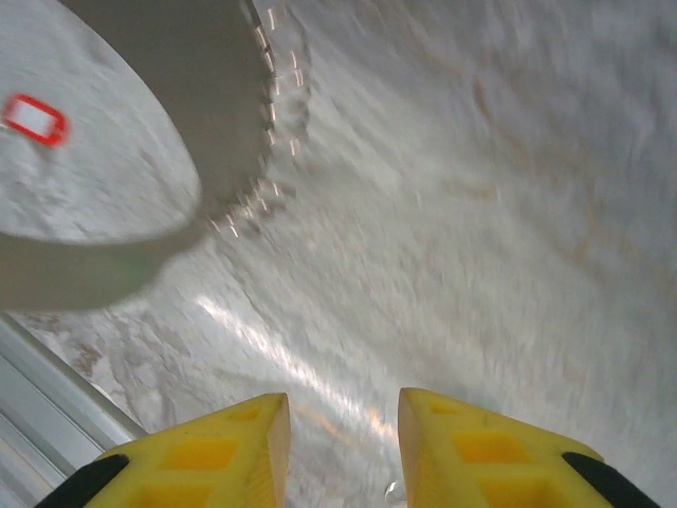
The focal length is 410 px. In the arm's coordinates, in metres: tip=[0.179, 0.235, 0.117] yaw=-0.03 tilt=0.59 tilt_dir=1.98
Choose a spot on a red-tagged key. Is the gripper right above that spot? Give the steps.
Red-tagged key: at (32, 116)
Going straight down, the gripper lands at: (404, 348)
Error right in the picture ≈ -0.225 m
Error up in the picture ≈ 0.138 m
Picture right, in the arm's axes = (cos(yaw), sin(yaw)) = (cos(-0.03), sin(-0.03)) = (1.000, -0.030)
Picture up, in the arm's axes = (-sin(yaw), cos(yaw)) = (0.030, 1.000)
Move = error right × picture right + error up × picture up = -0.225 × (1.000, -0.030) + 0.138 × (0.030, 1.000) = (-0.221, 0.145) m
New position = tip + move = (0.179, 0.235) + (-0.221, 0.145) = (-0.042, 0.380) m
Length of the move = √((-0.221)² + 0.145²) = 0.264 m
Lined up (within 0.02 m)? 0.264 ≥ 0.02, so no
